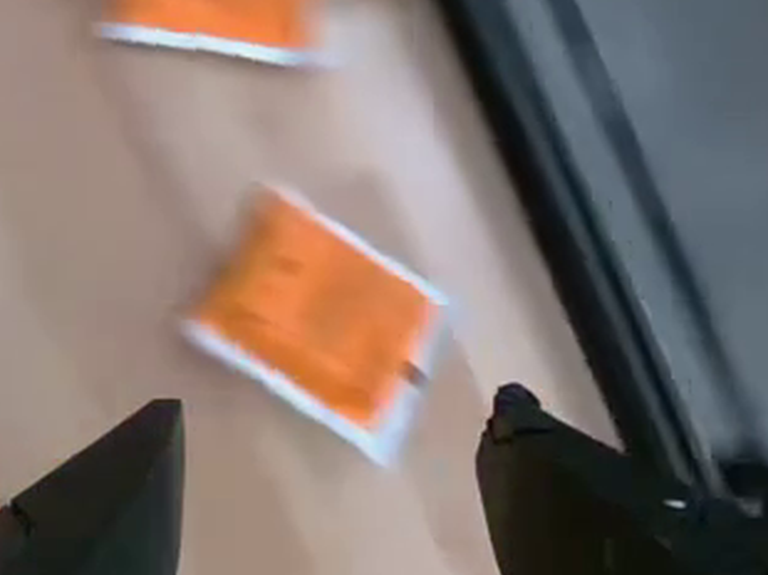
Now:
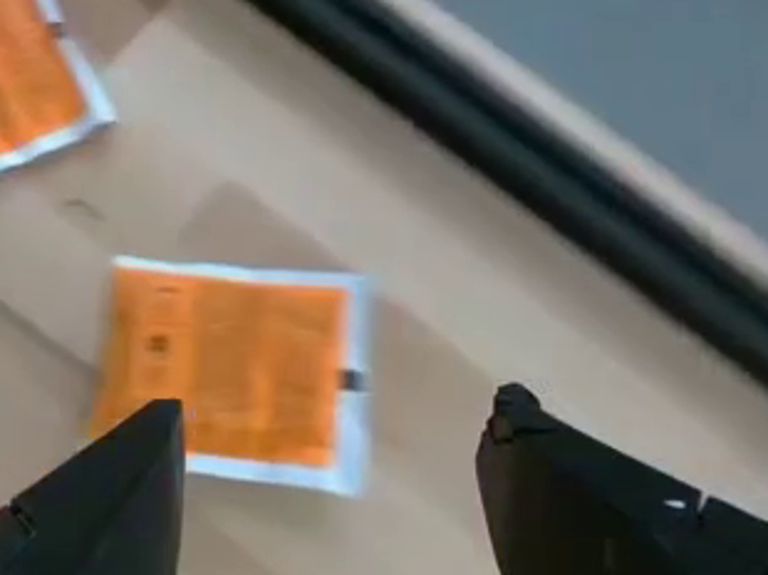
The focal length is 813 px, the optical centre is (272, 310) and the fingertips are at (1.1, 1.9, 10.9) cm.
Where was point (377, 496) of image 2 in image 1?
[397, 475]
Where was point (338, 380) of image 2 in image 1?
[403, 369]
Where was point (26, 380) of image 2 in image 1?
[160, 235]
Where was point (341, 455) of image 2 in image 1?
[385, 428]
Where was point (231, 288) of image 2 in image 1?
[355, 254]
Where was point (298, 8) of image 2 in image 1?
[492, 65]
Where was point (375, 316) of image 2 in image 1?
[439, 335]
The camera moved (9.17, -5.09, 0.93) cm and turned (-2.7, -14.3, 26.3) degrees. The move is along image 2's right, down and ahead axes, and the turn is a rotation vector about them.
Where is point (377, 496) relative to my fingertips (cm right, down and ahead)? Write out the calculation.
Match in image 1: (397, 475)
Lens distortion: small
Without the rotation = (397, 475) rotated by (2.7, 14.3, -26.3) degrees = (667, 323)
Shift in x = 667 - 377 = 290 px
Pixels from centre = 667 - 272 = 395 px
Depth = (focal length * move right - pixels from centre * move ahead) / shift = (813 * 9.17 - 395 * 0.93) / 290 = (7455.21 - 367.35) / 290 = 7087.86 / 290 = 24.4 cm
Right of the camera = (x - centre x) * depth / focal length = (377 - 272) * 24.4 / 813 = 3.2 cm
Down from the camera = (y - centre y) * depth / focal length = (496 - 310) * 24.4 / 813 = 5.6 cm
From the fingertips = (right, down, depth) - fingertips = (3.2, 5.6, 24.4) - (1.1, 1.9, 10.9) = (2.1, 3.7, 13.5) cm
Would the fingertips close on that exact spot? no
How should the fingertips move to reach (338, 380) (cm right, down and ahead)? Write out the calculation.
Match in image 1: (403, 369)
Lens distortion: small
Without the rotation = (403, 369) rotated by (2.7, 14.3, -26.3) degrees = (622, 217)
Shift in x = 622 - 338 = 284 px
Pixels from centre = 622 - 272 = 350 px
Depth = (focal length * move right - pixels from centre * move ahead) / shift = (813 * 9.17 - 350 * 0.93) / 284 = (7455.21 - 325.5) / 284 = 7129.71 / 284 = 25.1 cm
Right of the camera = (x - centre x) * depth / focal length = (338 - 272) * 25.1 / 813 = 2.0 cm
Down from the camera = (y - centre y) * depth / focal length = (380 - 310) * 25.1 / 813 = 2.2 cm
From the fingertips = (right, down, depth) - fingertips = (2.0, 2.2, 25.1) - (1.1, 1.9, 10.9) = (0.9, 0.3, 14.2) cm
Would the fingertips close on that exact spot? no
